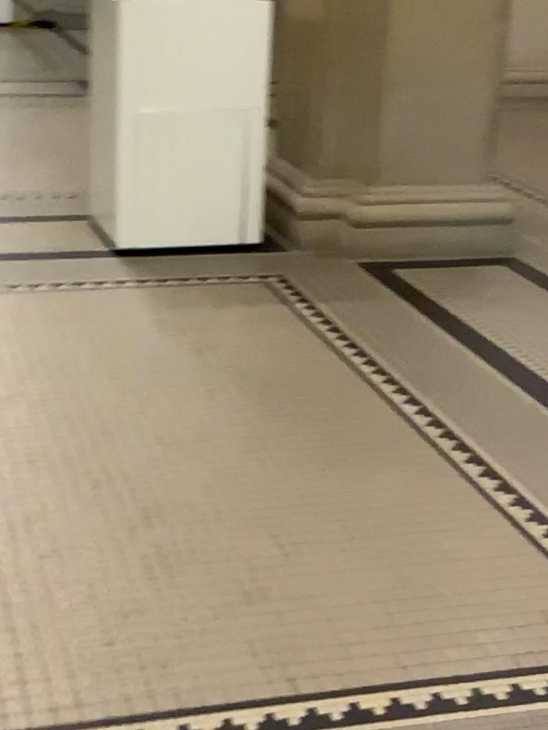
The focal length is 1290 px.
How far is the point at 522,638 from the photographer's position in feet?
8.61

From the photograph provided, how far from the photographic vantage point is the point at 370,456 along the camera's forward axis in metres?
3.39

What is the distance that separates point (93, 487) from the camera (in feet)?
10.3

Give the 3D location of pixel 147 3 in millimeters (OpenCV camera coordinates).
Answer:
(-484, -1385, 4842)

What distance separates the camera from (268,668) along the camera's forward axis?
2.47 m

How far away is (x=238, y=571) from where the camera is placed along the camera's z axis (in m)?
2.80

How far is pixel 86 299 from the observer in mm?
4490

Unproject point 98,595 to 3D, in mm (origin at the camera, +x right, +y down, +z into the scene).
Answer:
(-359, 470, 2668)

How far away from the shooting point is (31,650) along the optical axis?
247cm

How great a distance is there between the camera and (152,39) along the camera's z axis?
482 cm

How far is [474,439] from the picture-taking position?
3.54 meters
